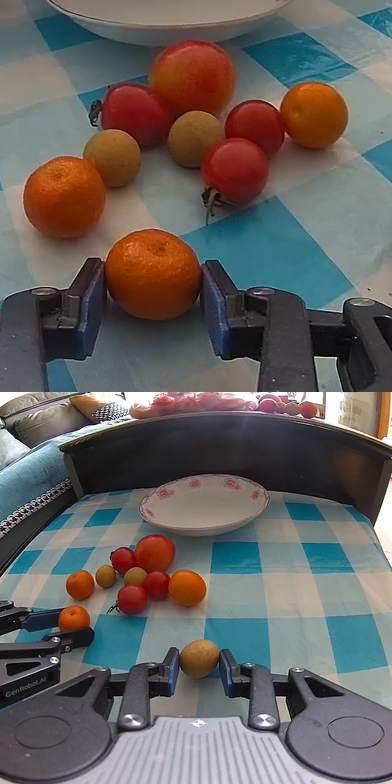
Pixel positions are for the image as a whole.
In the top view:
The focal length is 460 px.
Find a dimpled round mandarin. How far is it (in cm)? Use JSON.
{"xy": [153, 274], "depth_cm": 13.9}
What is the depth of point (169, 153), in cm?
22.6
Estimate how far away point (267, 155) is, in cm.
21.4
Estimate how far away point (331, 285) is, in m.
0.17
